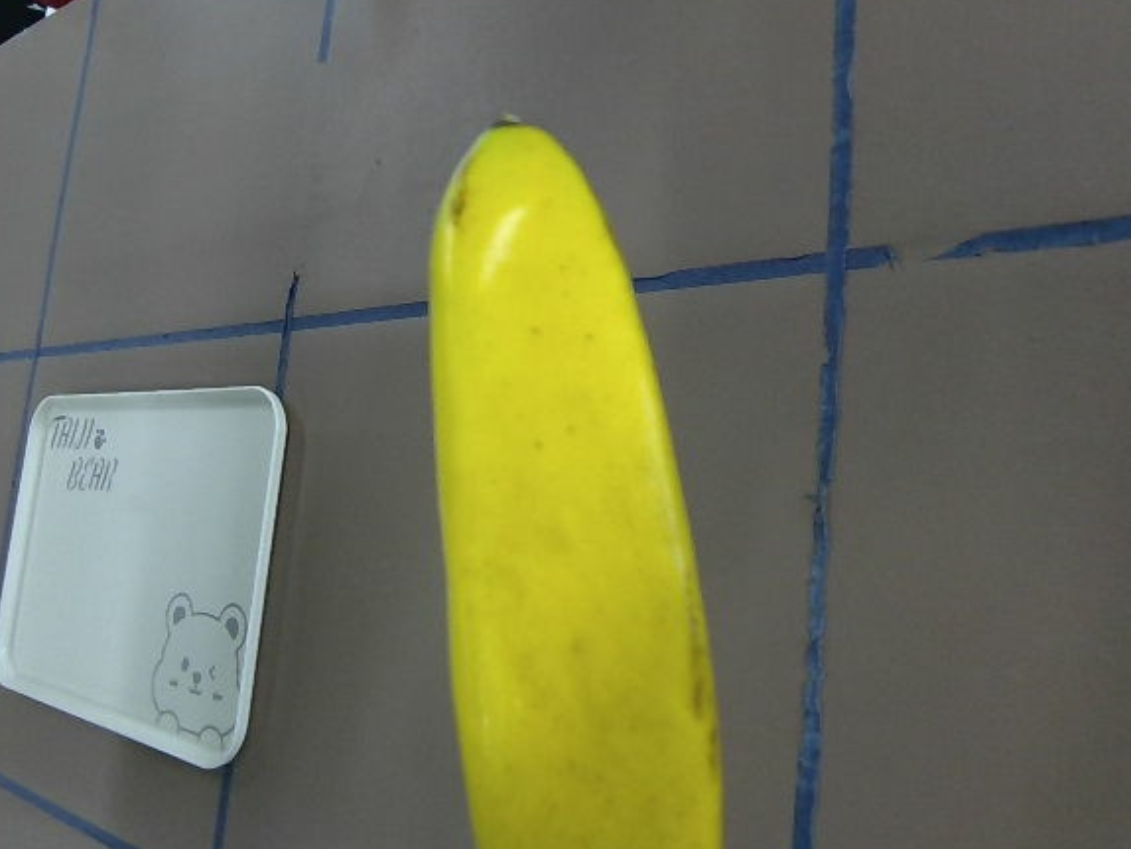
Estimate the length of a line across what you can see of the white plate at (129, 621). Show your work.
Real size ≈ 27.1 cm
Opposite edges: (114, 729), (159, 392)
Size in the image = √((159 − 114)² + (729 − 392)²) = 340 px
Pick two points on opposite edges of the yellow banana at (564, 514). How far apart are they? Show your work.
Real size ≈ 3.3 cm
Opposite edges: (444, 524), (684, 506)
Size in the image = √((684 − 444)² + (524 − 506)²) = 241 px
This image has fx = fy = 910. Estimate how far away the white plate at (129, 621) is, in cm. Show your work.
Distance from the camera = focal length × real size / size in the image = 910 × 27.1 / 340 = 72.5 cm
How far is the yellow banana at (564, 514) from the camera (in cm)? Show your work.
Distance from the camera = focal length × real size / size in the image = 910 × 3.3 / 241 = 12.5 cm
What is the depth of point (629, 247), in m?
0.493
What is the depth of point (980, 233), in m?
0.383
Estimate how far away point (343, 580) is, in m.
0.588
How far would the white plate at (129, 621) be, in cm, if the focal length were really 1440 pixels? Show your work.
Distance from the camera = focal length × real size / size in the image = 1440 × 27.1 / 340 = 114.8 cm
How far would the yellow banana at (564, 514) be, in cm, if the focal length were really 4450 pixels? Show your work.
Distance from the camera = focal length × real size / size in the image = 4450 × 3.3 / 241 = 60.9 cm
